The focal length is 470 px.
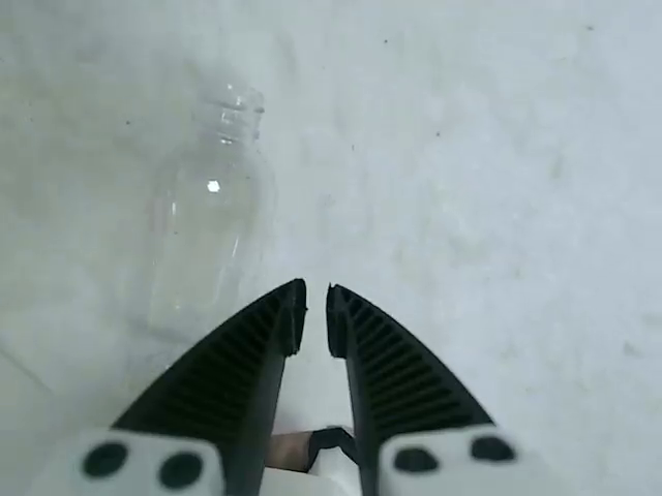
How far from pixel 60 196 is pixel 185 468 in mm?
144

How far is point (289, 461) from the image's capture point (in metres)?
0.22

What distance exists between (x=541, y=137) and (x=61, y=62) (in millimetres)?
169

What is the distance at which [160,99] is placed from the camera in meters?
0.17

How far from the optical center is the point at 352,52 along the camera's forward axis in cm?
15.8

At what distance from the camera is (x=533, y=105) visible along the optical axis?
6.37 inches

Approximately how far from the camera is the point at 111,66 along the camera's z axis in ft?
0.53

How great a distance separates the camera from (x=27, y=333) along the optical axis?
0.20m

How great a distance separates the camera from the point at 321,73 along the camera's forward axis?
161mm

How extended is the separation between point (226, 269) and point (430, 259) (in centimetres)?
8.1

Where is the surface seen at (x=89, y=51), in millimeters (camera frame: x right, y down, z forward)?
(-86, -68, 160)

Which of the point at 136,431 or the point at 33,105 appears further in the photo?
the point at 33,105

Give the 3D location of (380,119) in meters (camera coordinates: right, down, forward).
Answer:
(0.014, -0.046, 0.165)

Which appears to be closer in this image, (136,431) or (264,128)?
(136,431)

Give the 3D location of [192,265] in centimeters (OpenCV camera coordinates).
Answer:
(-5.9, 0.7, 18.6)

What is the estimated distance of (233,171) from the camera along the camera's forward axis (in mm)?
173

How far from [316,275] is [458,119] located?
3.12 inches

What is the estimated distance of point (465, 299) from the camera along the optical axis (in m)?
0.19

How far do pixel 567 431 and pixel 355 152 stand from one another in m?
0.16

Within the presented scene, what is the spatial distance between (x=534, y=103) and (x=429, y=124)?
0.118ft
